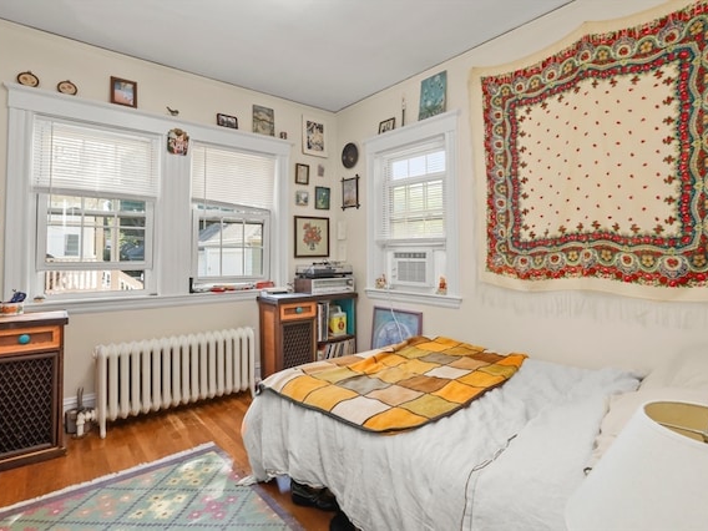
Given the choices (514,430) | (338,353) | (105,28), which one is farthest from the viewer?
(338,353)

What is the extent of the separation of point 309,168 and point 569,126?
2.30 metres

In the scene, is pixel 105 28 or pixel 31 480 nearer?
pixel 31 480

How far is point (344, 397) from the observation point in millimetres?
1758

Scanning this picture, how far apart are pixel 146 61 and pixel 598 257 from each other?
334 centimetres

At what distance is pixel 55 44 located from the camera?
270 centimetres

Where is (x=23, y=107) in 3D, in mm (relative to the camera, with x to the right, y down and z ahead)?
(-2084, -993, 2581)

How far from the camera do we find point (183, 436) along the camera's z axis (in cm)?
259

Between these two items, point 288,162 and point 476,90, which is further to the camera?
point 288,162

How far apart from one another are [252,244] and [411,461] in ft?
8.80

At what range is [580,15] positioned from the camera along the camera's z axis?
227 cm

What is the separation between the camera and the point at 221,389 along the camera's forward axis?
3119 mm

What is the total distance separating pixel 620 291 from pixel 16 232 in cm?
357

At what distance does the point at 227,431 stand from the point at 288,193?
2.07m

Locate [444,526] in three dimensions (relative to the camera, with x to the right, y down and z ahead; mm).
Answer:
(275, 793, 1214)

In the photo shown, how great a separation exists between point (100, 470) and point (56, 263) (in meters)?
1.40

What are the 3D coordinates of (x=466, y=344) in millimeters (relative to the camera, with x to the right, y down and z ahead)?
(770, 540, 2722)

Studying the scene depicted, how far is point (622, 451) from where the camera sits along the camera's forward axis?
0.49m

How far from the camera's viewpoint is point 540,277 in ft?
7.90

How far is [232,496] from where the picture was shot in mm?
1925

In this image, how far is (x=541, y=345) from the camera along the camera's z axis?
246 cm

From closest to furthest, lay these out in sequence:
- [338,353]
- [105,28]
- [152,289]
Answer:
[105,28]
[152,289]
[338,353]
